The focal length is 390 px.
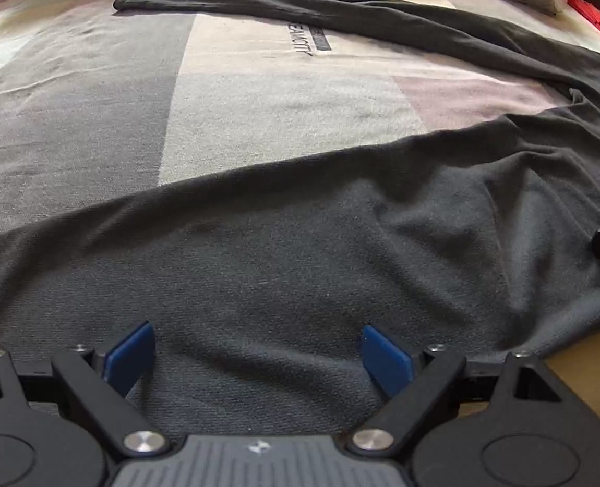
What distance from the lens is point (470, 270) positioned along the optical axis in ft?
0.57

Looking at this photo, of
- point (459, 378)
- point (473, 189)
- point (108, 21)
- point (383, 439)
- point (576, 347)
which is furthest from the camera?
point (108, 21)

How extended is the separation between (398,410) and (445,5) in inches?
21.63

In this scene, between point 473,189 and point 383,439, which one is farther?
point 473,189

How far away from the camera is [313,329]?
0.16 m

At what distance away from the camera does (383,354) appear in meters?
0.13

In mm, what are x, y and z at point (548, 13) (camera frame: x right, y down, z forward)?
(479, -417, 520)

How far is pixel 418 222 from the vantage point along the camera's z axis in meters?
0.19

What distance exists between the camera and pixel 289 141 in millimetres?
232

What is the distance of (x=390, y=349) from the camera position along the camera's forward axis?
0.407 ft

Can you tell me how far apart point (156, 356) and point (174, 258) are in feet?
0.16

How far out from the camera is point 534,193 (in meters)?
0.21

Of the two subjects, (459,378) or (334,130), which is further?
(334,130)

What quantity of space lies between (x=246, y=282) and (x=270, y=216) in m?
0.04

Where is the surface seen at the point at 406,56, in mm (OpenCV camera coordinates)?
(104, -174, 327)

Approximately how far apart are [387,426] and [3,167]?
28.5 centimetres

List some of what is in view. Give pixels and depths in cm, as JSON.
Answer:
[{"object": "patchwork bedspread", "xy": [80, 118], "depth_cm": 24.6}, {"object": "dark grey garment", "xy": [289, 248], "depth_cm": 18.1}]

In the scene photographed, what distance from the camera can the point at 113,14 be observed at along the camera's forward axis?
39.4 cm
